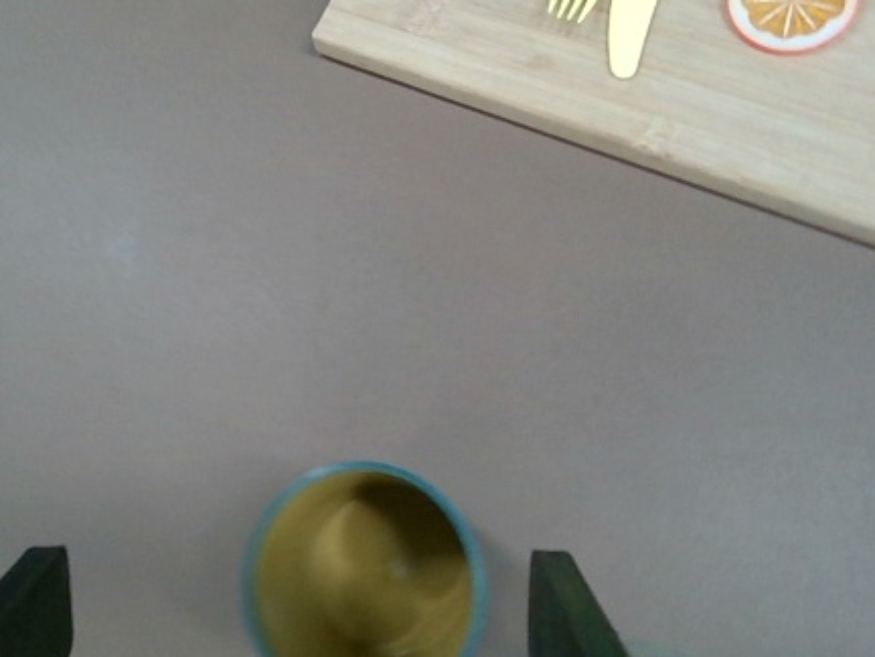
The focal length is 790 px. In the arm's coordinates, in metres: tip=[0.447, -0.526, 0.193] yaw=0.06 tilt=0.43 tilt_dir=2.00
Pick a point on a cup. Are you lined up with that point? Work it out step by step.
Cup: at (361, 593)
Spot straight below the gripper: (401, 572)
Offset right in the image ≈ -0.018 m
Offset up in the image ≈ -0.008 m
Image right, in the arm's axes = (cos(yaw), sin(yaw)) = (cos(0.06), sin(0.06)) = (0.998, 0.060)
Image up, in the arm's axes = (-sin(yaw), cos(yaw)) = (-0.060, 0.998)
Move = offset right × image right + offset up × image up = -0.018 × (0.998, 0.060) + (-0.008) × (-0.060, 0.998) = (-0.017, -0.009) m
Goal = tip + move = (0.447, -0.526) + (-0.017, -0.009) = (0.430, -0.535) m
Distance to move = √((-0.017)² + (-0.009)²) = 0.019 m
Lined up (within 0.02 m)? 0.019 < 0.02, so yes
